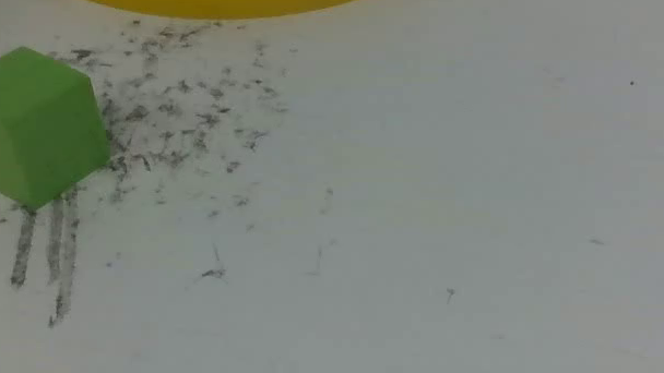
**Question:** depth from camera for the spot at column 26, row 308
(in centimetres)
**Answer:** 29.7 centimetres.

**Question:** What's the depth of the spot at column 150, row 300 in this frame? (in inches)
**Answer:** Roughly 11.7 inches from the viewpoint.

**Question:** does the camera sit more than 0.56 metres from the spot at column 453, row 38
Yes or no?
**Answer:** no

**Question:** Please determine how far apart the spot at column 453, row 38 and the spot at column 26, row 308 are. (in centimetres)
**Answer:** Around 20.4 centimetres.

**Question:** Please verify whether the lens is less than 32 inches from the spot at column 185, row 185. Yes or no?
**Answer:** yes

